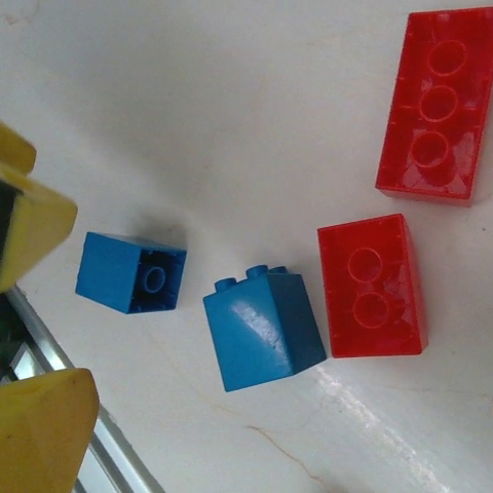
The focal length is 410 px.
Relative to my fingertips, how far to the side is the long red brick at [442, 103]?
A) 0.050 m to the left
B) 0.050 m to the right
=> B
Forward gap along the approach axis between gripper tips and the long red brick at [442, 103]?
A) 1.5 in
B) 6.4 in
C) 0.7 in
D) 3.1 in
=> D
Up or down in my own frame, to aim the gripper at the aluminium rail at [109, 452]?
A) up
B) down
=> B
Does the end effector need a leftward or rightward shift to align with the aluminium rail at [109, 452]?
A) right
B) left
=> B
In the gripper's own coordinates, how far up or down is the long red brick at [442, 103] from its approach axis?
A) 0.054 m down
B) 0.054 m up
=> B
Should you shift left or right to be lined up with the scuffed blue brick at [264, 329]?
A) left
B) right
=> A
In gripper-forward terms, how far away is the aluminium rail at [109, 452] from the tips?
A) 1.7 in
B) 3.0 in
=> B
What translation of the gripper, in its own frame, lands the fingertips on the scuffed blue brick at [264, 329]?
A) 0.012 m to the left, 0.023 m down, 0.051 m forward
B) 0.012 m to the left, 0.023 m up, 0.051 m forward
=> A
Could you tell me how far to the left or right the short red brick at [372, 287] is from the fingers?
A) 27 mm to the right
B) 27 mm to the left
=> A
